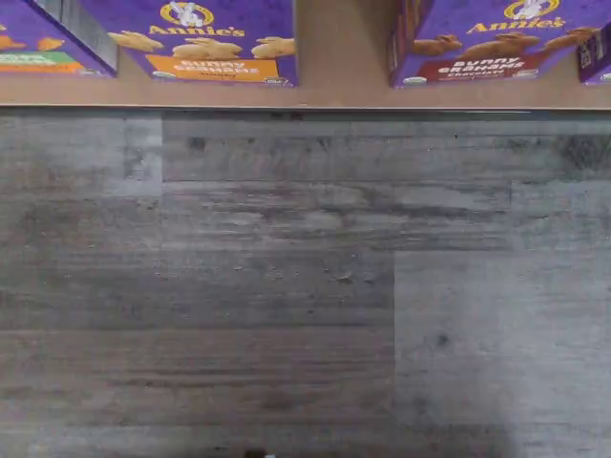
point (159,217) observed depth	62 cm.
point (547,73) z-depth	55 cm.
point (425,336) to point (262,162) straight line	25 cm.
point (425,336) depth from viewpoint	61 cm.
point (54,265) depth (from camera)	61 cm.
distance between point (54,265) and point (159,217)	12 cm.
point (215,192) observed depth	62 cm.
